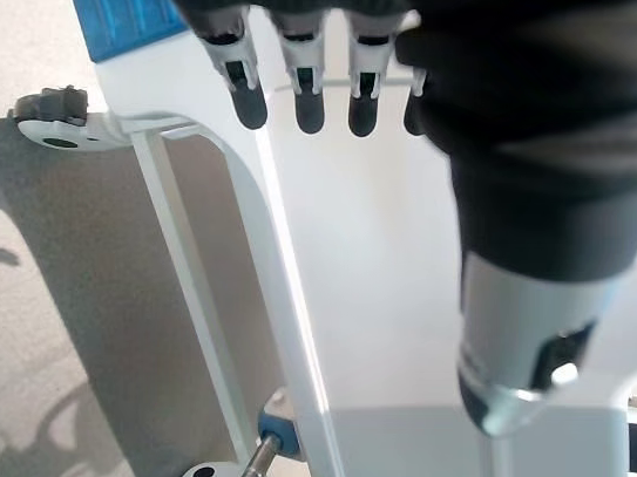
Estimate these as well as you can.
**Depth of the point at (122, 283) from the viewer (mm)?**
640 millimetres

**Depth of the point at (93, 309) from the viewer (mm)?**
604 millimetres

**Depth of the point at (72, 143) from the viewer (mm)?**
512 millimetres

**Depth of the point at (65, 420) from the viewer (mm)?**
567 millimetres

